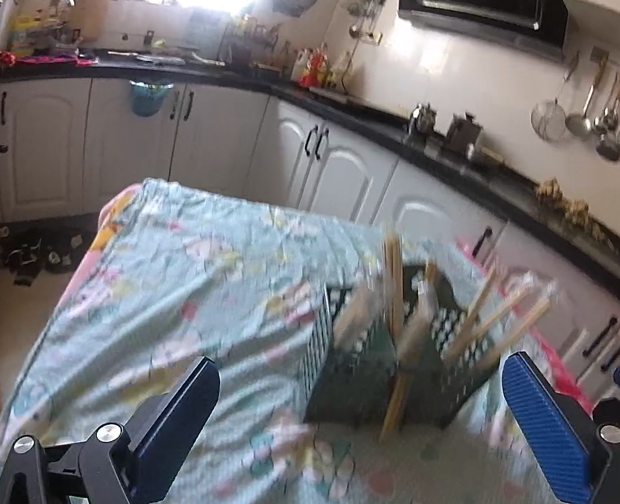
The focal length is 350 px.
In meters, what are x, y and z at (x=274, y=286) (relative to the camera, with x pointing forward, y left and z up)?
(0.488, 0.050, -0.047)

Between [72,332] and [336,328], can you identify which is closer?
[336,328]

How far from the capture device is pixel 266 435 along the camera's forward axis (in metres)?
0.285

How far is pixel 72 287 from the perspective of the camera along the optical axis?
14.33 inches

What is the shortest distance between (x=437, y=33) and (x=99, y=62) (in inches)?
59.81

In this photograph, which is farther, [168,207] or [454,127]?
[454,127]

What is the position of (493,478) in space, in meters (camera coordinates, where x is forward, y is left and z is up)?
(0.281, -0.192, -0.248)

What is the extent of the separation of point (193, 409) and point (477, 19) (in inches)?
64.38

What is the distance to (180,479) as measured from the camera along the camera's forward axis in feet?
0.742

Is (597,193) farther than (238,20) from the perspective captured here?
No

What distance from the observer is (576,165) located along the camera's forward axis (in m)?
0.990

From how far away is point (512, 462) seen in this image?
0.986ft

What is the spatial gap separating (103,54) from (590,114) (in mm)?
2068

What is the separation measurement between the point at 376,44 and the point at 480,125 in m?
0.860

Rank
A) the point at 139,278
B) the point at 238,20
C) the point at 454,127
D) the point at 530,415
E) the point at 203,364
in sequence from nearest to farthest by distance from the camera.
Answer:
the point at 530,415
the point at 203,364
the point at 139,278
the point at 454,127
the point at 238,20

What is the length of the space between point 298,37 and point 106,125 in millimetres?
1297

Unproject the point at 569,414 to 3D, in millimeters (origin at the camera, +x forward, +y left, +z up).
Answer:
(66, -67, -43)

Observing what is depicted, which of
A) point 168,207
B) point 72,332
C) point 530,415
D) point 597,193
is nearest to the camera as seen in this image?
point 530,415

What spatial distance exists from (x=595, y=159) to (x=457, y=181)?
668mm

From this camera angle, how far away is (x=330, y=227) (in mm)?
703

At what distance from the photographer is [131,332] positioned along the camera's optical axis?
0.335 m

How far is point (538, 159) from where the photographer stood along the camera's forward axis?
43.74 inches

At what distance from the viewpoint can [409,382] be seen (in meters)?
0.292
